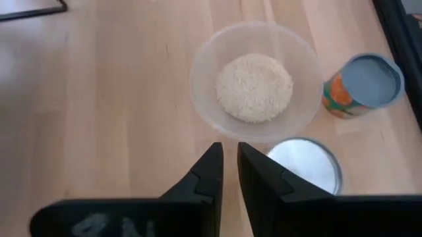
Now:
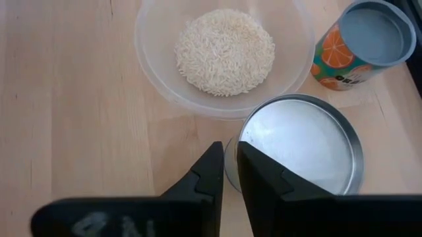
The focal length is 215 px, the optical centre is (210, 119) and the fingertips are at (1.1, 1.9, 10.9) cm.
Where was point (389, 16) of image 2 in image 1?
[386, 66]
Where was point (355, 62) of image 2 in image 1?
[353, 103]
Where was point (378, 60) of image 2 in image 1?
[372, 103]
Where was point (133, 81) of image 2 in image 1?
[184, 109]
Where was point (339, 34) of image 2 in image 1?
[341, 81]
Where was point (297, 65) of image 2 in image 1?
[310, 99]
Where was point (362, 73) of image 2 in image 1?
[361, 110]
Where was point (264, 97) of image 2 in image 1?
[283, 124]
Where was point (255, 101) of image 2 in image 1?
[277, 127]
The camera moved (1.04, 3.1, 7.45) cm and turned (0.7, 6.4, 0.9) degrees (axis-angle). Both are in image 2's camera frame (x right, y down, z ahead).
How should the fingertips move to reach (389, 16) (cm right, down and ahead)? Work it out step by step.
Match in image 1: (386, 66)
Lens distortion: small
With the camera's turn undone = (386, 66) rotated by (-0.7, -6.4, -0.9) degrees = (348, 70)
Disparity in y = 70 - 16 = 54 px
Pixels from centre = 70 - 119 = -49 px
Depth = (focal length * move down - pixels from centre * move ahead) / disparity = (215 * 3.1 - (-49) * 7.45) / 54 = (666.5 - (-365.05)) / 54 = 1031.55 / 54 = 19.1 cm
Right of the camera ≈ 16.1 cm
Down from the camera ≈ -9.3 cm
Offset = (right, down, depth) - fingertips = (16.1, -9.3, 19.1) - (1.1, 1.9, 10.9) = (15.0, -11.2, 8.2) cm
Between the fingers? no
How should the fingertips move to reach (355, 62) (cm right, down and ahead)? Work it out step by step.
Match in image 1: (353, 103)
Lens distortion: small
With the camera's turn undone = (353, 103) rotated by (-0.7, -6.4, -0.9) degrees = (320, 105)
Disparity in y = 105 - 62 = 43 px
Pixels from centre = 105 - 119 = -14 px
Depth = (focal length * move down - pixels from centre * move ahead) / disparity = (215 * 3.1 - (-14) * 7.45) / 43 = (666.5 - (-104.3)) / 43 = 770.8 / 43 = 17.9 cm
Right of the camera = (x - centre x) * depth / focal length = (355 - 210) * 17.9 / 215 = 12.1 cm
Down from the camera = (y - centre y) * depth / focal length = (62 - 119) * 17.9 / 215 = -4.7 cm
Offset = (right, down, depth) - fingertips = (12.1, -4.7, 17.9) - (1.1, 1.9, 10.9) = (11.0, -6.6, 7.0) cm
Between the fingers? no
